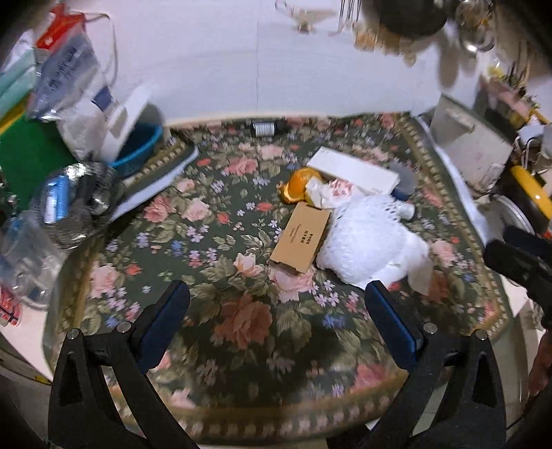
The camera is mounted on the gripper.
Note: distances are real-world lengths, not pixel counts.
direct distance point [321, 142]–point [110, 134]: 43.4 cm
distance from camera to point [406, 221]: 30.4 cm
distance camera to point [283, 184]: 34.7 cm
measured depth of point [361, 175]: 30.1 cm
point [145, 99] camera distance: 27.8 cm
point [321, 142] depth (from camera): 45.4 cm
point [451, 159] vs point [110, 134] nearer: point [110, 134]
